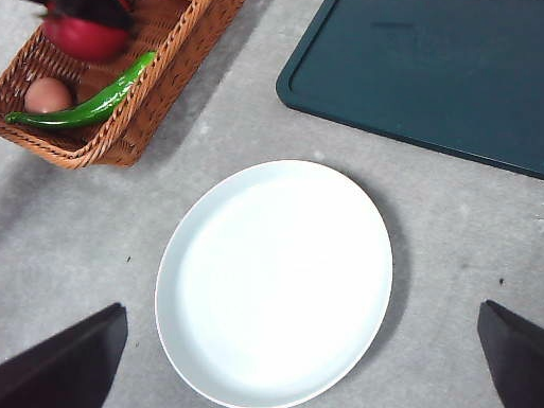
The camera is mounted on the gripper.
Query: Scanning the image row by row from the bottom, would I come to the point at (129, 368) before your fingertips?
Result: Yes
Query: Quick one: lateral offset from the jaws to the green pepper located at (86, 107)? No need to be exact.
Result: Left by 8 inches
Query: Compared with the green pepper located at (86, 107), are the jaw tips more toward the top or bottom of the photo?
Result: Bottom
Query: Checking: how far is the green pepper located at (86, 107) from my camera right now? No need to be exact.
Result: About 18 inches
